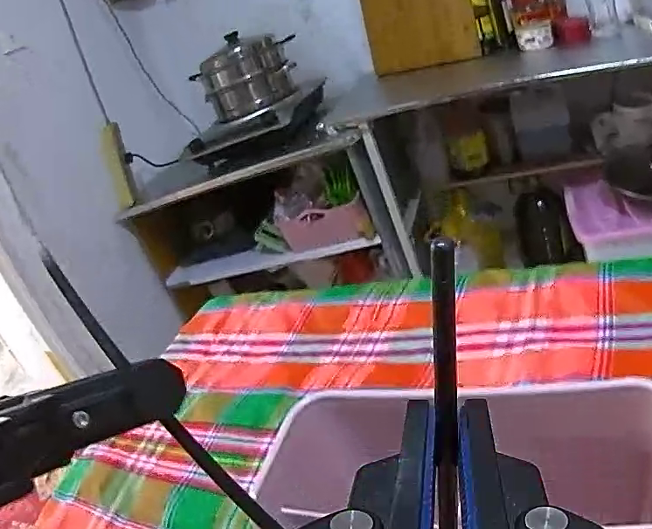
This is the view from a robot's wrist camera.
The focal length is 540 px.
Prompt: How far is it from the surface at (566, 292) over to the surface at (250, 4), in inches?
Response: About 58.4 in.

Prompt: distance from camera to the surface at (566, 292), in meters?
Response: The depth is 0.431 m.

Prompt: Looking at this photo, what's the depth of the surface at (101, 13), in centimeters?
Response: About 140.8 cm from the camera.

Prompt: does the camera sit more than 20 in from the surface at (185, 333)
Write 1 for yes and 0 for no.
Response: 1

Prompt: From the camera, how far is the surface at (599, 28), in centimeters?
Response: About 124.7 cm.

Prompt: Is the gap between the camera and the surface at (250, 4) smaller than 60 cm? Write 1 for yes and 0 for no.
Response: 0

